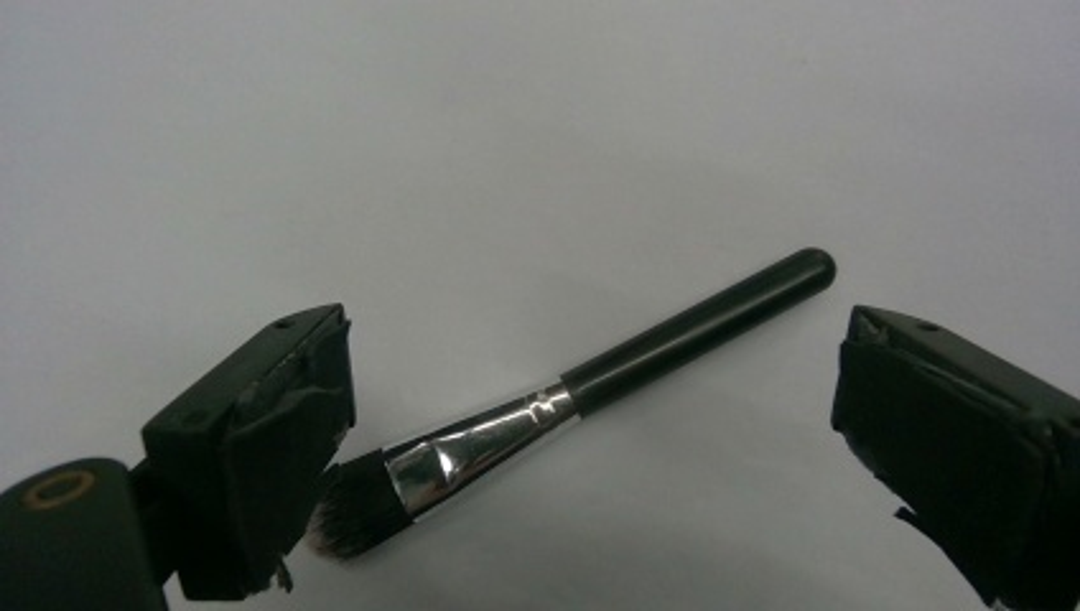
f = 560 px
Ignore everything else; how wide is the handle at (650, 355)?
About 1.1 cm.
How long is the handle at (650, 355) in actual size?
About 7.2 cm.
depth of the handle at (650, 355)
About 13.4 cm.
